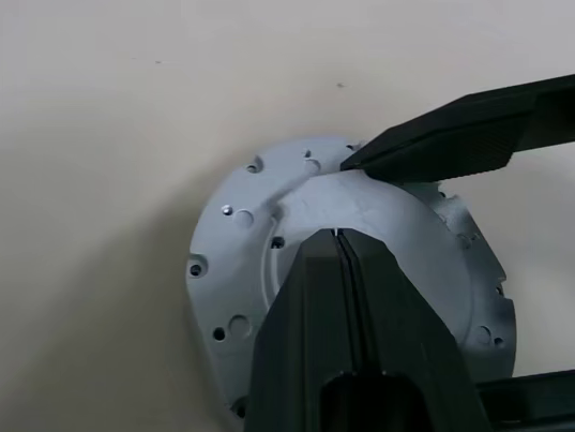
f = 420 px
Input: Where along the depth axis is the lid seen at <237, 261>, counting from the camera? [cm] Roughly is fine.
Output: ~11 centimeters
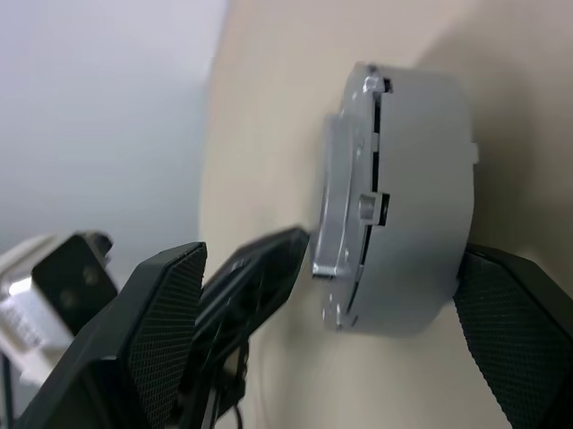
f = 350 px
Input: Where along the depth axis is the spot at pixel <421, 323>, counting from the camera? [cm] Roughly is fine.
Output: ~10 centimeters
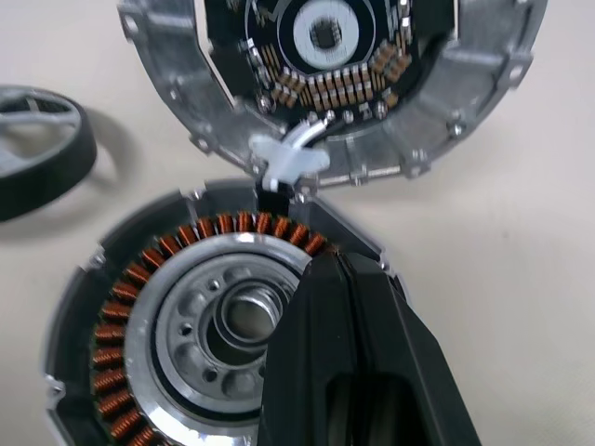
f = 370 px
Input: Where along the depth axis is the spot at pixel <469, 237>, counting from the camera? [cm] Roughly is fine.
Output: ~13 centimeters
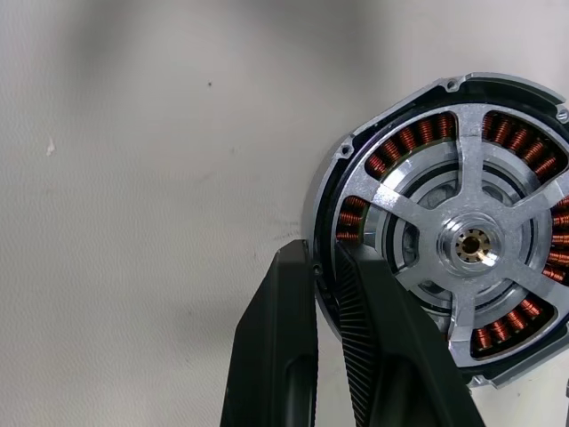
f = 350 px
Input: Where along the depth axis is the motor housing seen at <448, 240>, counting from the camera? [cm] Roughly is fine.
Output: ~9 centimeters
